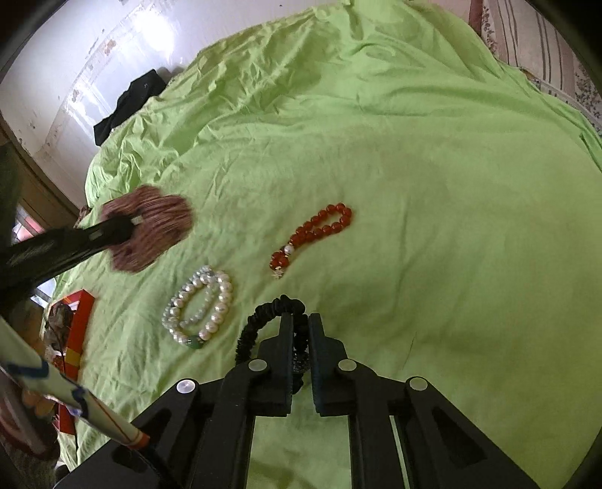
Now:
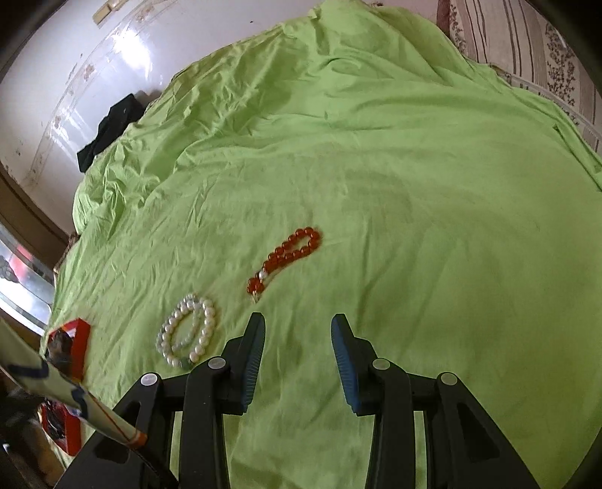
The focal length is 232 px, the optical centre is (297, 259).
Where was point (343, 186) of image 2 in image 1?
[377, 167]
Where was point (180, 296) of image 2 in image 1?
[193, 270]
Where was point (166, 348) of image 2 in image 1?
[174, 324]
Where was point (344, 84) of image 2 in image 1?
[377, 69]
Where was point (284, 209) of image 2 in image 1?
[314, 185]
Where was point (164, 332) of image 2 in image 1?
[174, 306]
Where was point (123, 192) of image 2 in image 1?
[139, 164]
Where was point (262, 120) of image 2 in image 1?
[290, 99]
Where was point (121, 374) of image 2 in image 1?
[122, 349]
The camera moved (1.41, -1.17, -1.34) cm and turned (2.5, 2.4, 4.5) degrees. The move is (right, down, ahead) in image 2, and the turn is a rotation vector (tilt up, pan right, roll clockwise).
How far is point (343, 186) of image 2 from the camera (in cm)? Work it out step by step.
In image 1: (377, 167)
Lens distortion: too large to triangulate
Depth by eye: about 20.4 cm
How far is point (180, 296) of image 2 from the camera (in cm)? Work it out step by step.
In image 1: (193, 270)
Lens distortion: too large to triangulate
Depth by eye: about 21.8 cm
